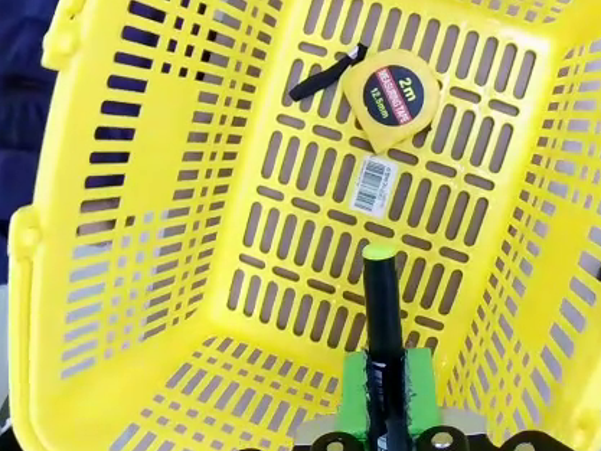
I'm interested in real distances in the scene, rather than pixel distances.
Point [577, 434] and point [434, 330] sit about one hundred ninety-five millimetres from each other.
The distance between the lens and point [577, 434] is one hundred sixty-eight millimetres.
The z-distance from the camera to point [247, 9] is two hundred ninety-nine millimetres.
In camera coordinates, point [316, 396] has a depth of three hundred forty-six millimetres.
